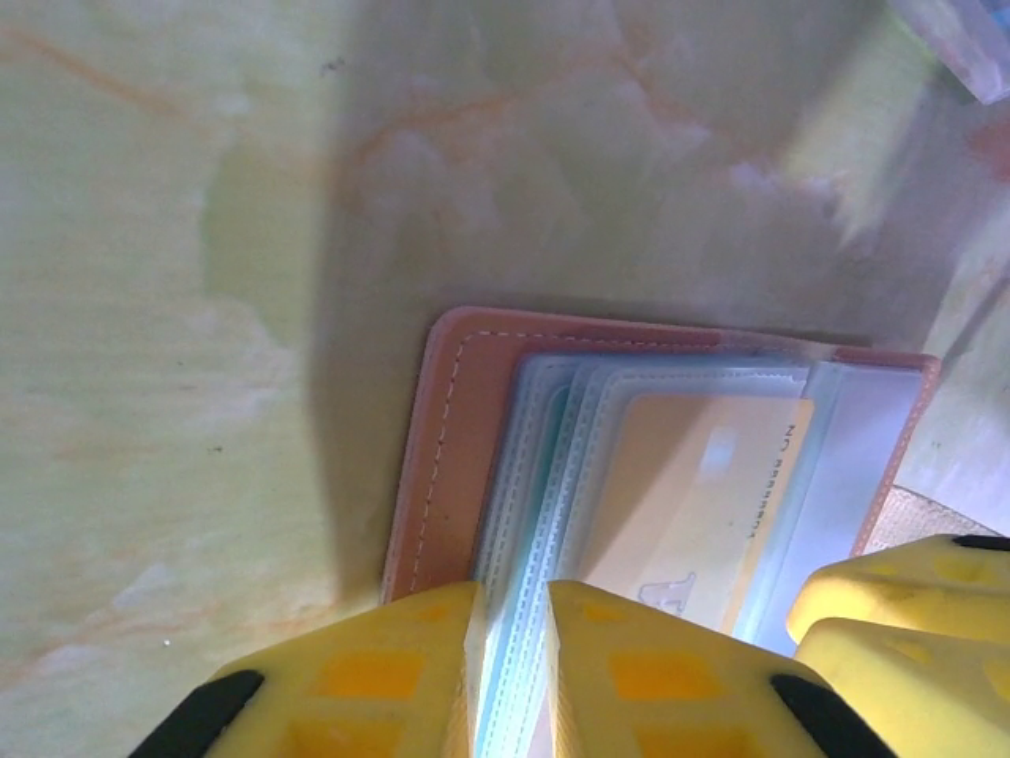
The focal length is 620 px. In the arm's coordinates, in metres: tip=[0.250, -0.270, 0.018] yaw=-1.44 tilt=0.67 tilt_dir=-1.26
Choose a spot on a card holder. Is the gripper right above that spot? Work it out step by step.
Card holder: at (433, 458)
Where the gripper would land: (512, 572)
Offset right in the image ≈ -0.010 m
Offset up in the image ≈ 0.022 m
Image right, in the arm's axes = (cos(yaw), sin(yaw)) = (cos(-1.44), sin(-1.44)) = (0.130, -0.991)
Image up, in the arm's axes = (-sin(yaw), cos(yaw)) = (0.991, 0.130)
Move = offset right × image right + offset up × image up = -0.010 × (0.130, -0.991) + 0.022 × (0.991, 0.130) = (0.021, 0.013) m
Target = tip + move = (0.250, -0.270) + (0.021, 0.013) = (0.271, -0.257) m
Distance to move = √(0.021² + 0.013²) = 0.025 m
Lined up (within 0.02 m)? 0.025 ≥ 0.02, so no
